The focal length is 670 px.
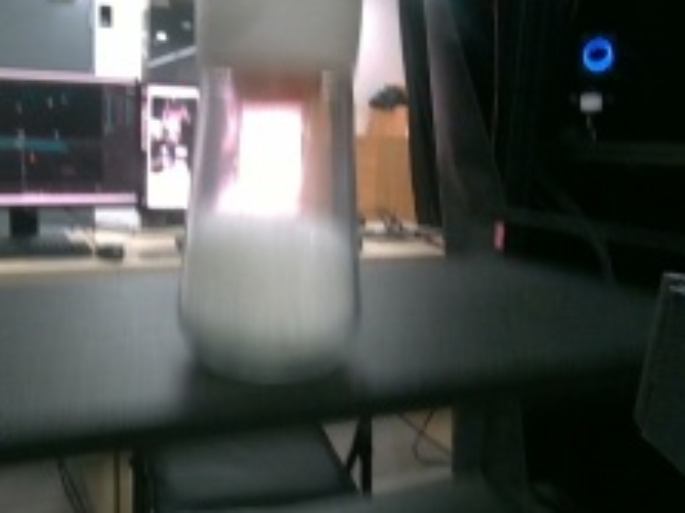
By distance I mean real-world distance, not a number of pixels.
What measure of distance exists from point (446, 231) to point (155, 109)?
835 mm

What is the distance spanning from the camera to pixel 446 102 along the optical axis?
64.49 inches

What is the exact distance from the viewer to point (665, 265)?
146.8 cm

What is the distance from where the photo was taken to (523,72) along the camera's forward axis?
154.1cm

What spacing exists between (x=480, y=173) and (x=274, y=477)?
0.828m

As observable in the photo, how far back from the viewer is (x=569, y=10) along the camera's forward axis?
1536mm

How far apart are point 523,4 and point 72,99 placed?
110.4cm

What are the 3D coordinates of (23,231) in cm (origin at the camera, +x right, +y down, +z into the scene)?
(-86.5, -6.6, 171.0)

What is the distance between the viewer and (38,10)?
10.552ft

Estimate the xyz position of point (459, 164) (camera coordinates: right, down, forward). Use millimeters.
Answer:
(266, -215, 1610)

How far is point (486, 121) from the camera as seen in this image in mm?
1625

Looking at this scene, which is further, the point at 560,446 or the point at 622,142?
the point at 560,446

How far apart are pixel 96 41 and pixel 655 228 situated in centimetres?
291.8

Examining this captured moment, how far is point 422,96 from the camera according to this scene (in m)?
1.877

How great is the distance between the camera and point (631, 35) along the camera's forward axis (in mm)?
1425

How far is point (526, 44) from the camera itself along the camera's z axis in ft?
5.015

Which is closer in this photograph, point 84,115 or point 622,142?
point 622,142

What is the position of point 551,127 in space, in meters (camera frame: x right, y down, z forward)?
(0.467, -0.294, 1.594)

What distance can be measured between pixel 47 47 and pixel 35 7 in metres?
0.205

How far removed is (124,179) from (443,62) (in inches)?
34.49
